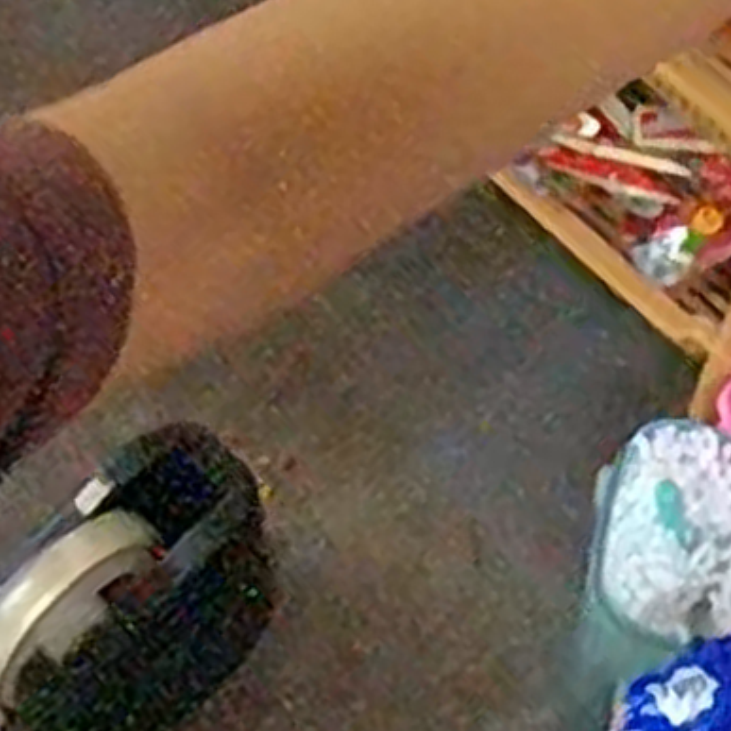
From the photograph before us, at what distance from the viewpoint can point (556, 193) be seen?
28.04 inches

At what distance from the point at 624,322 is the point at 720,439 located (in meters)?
0.123

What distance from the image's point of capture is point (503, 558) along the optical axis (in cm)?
66.0

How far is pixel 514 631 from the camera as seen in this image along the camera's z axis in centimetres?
64.3

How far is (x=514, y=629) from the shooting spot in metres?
0.643

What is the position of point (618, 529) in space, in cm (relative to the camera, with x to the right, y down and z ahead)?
(9.8, 6.3, 55.9)

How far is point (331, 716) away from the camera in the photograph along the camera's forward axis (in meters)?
0.630

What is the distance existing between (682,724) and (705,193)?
12.86 inches

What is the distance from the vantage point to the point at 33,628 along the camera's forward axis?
20.42 inches

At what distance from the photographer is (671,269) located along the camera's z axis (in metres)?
0.717

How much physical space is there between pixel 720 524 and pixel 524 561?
0.117 metres

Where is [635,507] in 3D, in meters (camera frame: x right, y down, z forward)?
(0.106, 0.055, 0.563)

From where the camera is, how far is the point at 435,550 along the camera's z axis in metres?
0.664

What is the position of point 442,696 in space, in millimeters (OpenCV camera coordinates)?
(34, 143, 633)

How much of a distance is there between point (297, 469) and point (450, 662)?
0.371 ft

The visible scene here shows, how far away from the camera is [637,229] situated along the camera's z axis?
0.720 meters

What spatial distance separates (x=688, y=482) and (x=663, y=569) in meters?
0.037
